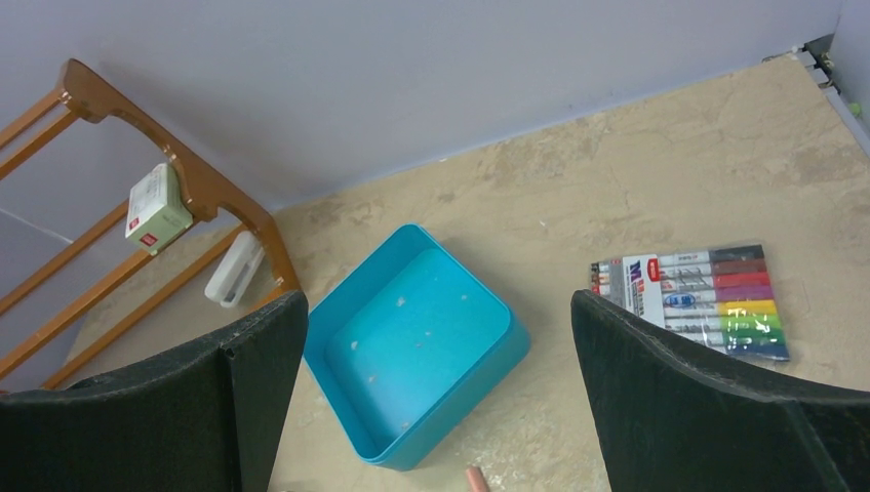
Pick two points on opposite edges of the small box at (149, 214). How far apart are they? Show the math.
Actual span: about 6.8 cm
Endpoints: (125, 234), (179, 191)
Span in pixels = sqrt((179 - 125)^2 + (234 - 191)^2) = 69 px
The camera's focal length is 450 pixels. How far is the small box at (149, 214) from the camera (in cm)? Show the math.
Depth = focal length * actual span / span in pixels = 450 * 6.8 / 69 = 44.3 cm
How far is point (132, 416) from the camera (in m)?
0.065
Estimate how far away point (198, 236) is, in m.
0.765
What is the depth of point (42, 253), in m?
0.789
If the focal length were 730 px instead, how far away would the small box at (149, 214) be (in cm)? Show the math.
Depth = focal length * actual span / span in pixels = 730 * 6.8 / 69 = 71.9 cm
